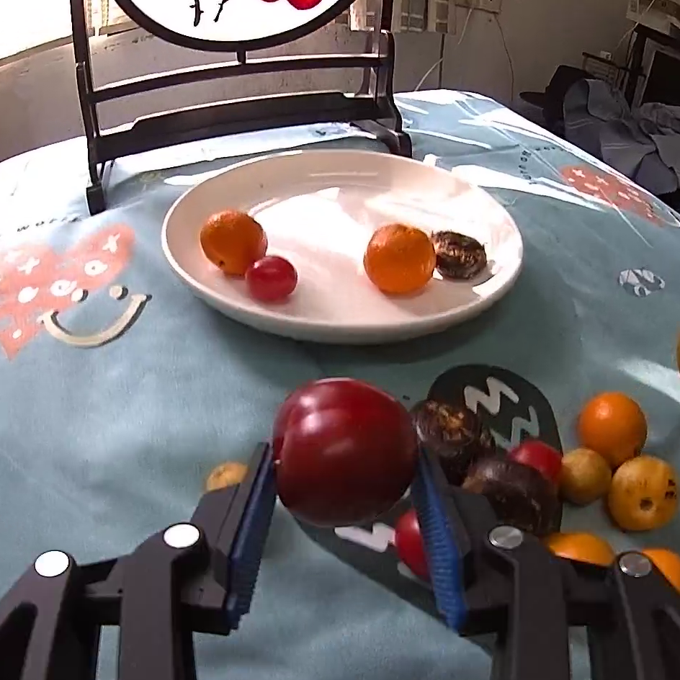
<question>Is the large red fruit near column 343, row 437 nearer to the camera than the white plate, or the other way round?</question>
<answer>large red fruit</answer>
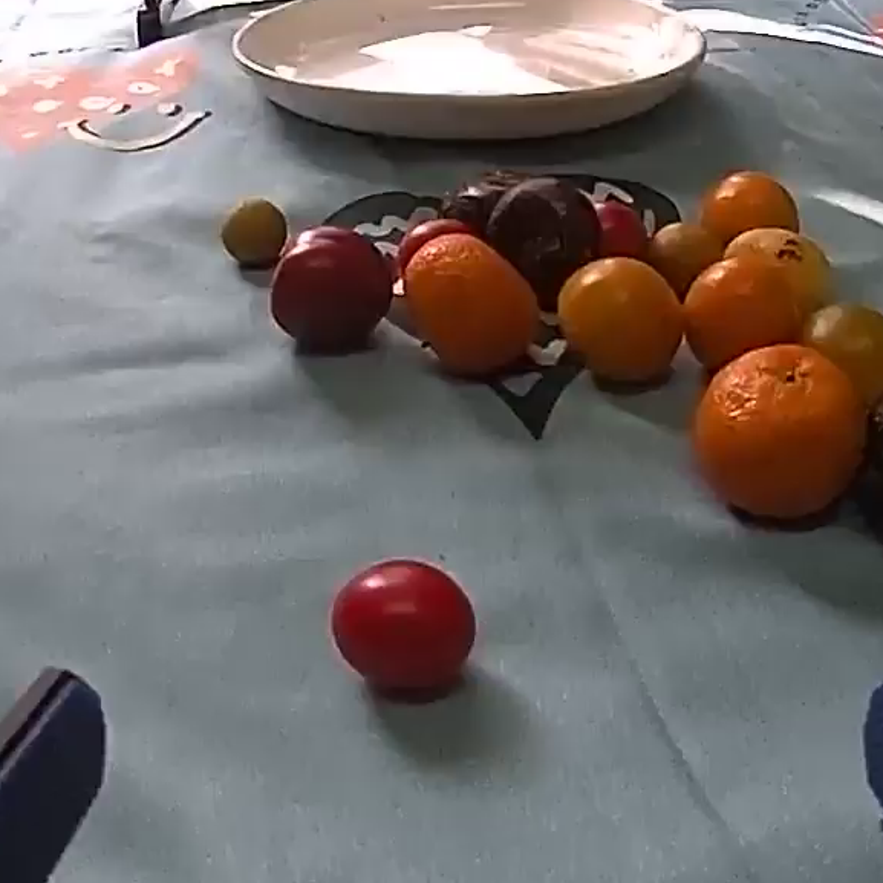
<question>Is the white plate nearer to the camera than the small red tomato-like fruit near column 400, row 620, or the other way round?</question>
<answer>small red tomato-like fruit</answer>
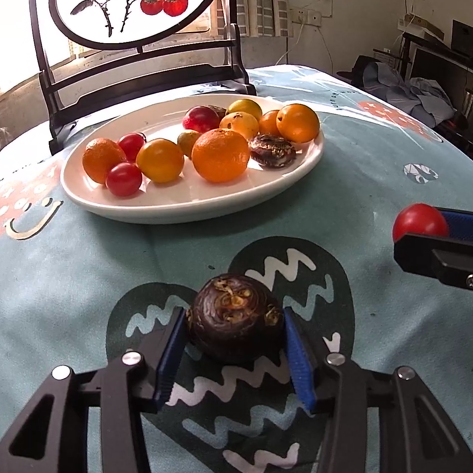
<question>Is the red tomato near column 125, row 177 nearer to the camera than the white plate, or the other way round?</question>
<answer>white plate</answer>
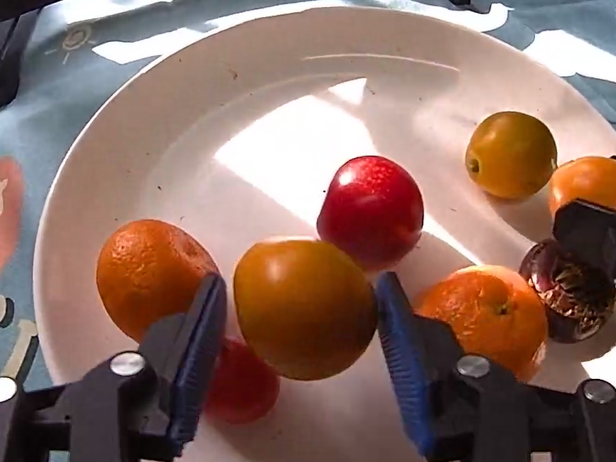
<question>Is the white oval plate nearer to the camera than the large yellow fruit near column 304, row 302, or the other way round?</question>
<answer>large yellow fruit</answer>
